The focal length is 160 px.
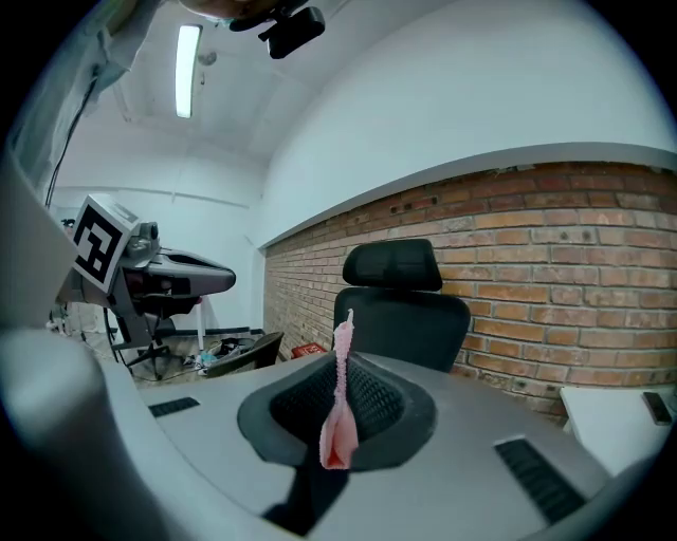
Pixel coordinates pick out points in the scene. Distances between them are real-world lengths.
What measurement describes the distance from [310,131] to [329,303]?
1.87 m

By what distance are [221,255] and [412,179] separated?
2.97m

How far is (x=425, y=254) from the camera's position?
0.50 m

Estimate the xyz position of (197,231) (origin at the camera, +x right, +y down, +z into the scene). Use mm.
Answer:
(-2414, -598, 2144)

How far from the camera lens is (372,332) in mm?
645

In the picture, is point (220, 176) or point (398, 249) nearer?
point (398, 249)

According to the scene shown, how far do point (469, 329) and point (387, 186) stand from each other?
0.73 meters

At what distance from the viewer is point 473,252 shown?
525 mm

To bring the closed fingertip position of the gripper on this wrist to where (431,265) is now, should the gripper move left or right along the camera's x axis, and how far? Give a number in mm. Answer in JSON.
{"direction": "right", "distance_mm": 310}

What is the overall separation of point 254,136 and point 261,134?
6.50 inches

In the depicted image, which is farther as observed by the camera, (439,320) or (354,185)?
(354,185)

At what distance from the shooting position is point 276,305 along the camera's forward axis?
2.12 metres

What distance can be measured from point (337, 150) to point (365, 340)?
49.04 inches

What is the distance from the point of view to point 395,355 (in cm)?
55.5

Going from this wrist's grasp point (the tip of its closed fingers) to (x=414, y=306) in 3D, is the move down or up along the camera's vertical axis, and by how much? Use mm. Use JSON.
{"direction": "down", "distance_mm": 102}

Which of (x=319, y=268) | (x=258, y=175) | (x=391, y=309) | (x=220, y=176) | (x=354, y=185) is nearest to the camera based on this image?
(x=391, y=309)

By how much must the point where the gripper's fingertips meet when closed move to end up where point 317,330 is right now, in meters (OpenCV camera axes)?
(-0.179, 0.477, 1.176)

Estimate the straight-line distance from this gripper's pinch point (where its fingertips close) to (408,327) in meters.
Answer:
0.56

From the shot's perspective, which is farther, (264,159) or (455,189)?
(264,159)

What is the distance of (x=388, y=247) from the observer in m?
0.61

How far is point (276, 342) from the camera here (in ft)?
3.23

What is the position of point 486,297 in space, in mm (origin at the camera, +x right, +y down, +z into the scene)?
(548, 114, 472)

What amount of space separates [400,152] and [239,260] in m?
2.90

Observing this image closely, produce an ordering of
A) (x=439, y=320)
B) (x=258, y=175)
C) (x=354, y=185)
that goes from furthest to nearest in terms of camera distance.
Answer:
(x=258, y=175), (x=354, y=185), (x=439, y=320)

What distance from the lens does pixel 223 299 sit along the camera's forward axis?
2.37 m

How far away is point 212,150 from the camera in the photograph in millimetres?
2204

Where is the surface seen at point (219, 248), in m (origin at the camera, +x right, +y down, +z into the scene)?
(-2.090, -0.319, 2.386)
